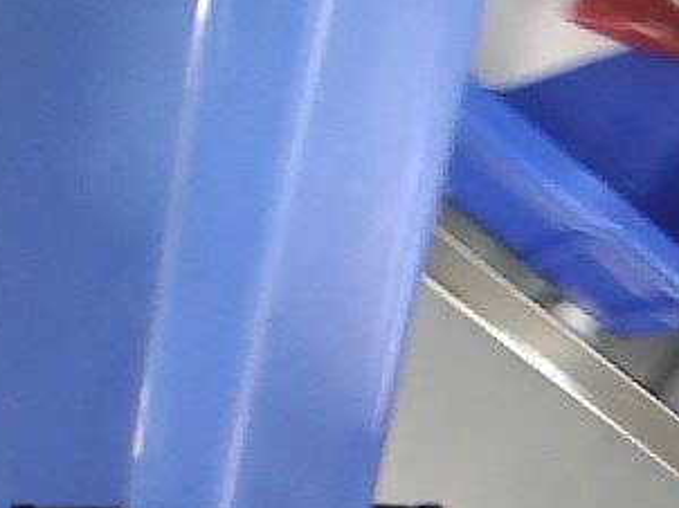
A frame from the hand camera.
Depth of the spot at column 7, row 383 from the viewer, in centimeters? 14.8 cm
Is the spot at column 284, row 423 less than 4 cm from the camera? no
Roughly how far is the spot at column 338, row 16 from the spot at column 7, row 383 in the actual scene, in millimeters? 80 mm
